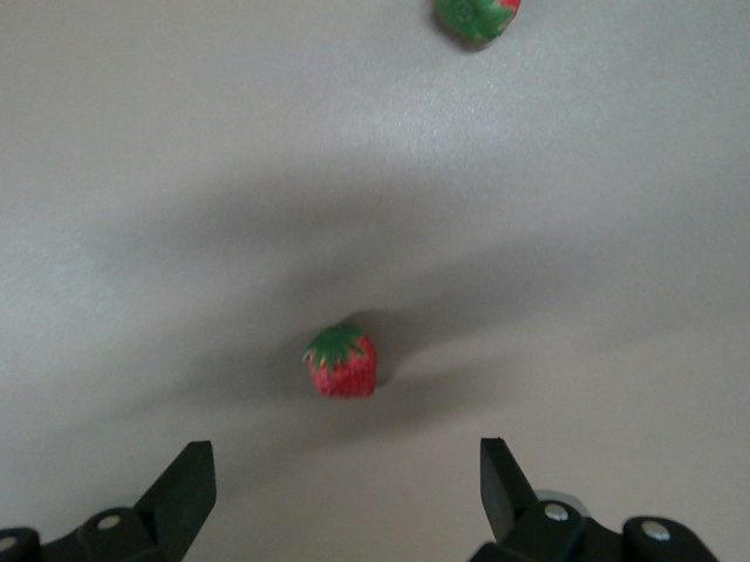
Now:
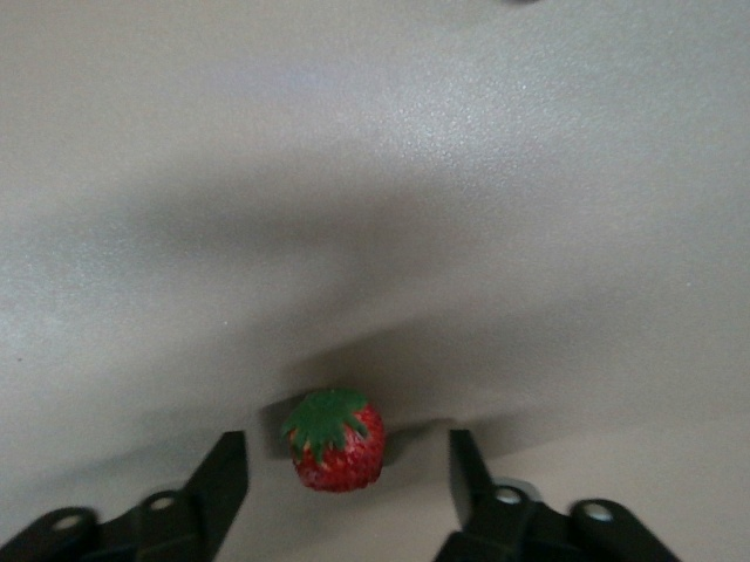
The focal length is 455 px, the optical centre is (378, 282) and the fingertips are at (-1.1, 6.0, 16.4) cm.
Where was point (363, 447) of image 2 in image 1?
[362, 363]
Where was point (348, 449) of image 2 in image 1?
[351, 368]
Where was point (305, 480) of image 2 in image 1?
[320, 387]
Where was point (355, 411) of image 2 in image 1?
[356, 339]
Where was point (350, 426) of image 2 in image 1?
[352, 354]
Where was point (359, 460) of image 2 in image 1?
[358, 372]
